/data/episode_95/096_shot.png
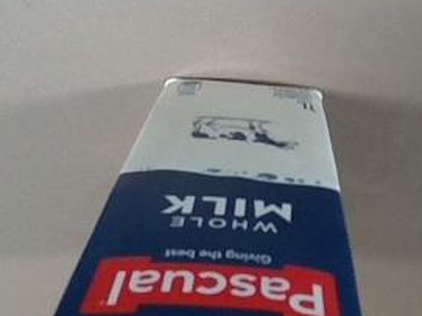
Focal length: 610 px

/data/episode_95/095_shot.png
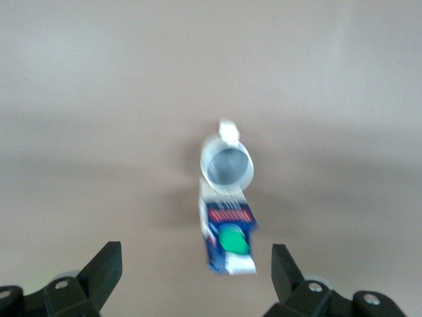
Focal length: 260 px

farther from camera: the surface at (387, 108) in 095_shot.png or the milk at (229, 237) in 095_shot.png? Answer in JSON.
{"value": "surface at (387, 108) in 095_shot.png"}
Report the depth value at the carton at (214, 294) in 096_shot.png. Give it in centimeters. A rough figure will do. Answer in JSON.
{"value_cm": 13}
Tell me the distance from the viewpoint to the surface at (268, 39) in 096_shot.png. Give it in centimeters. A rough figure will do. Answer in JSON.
{"value_cm": 28}
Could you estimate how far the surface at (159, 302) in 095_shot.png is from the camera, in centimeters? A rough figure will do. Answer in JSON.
{"value_cm": 59}
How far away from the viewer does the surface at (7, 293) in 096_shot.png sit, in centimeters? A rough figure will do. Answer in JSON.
{"value_cm": 35}
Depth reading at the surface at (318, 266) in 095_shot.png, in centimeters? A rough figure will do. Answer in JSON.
{"value_cm": 60}
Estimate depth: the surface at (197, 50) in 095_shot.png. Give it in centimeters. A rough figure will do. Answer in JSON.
{"value_cm": 47}
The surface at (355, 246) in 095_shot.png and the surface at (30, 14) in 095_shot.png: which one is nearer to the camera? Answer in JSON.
{"value": "surface at (30, 14) in 095_shot.png"}
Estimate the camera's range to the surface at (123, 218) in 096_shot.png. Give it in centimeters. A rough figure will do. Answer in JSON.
{"value_cm": 16}
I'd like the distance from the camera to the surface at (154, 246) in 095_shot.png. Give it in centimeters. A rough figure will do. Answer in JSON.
{"value_cm": 55}
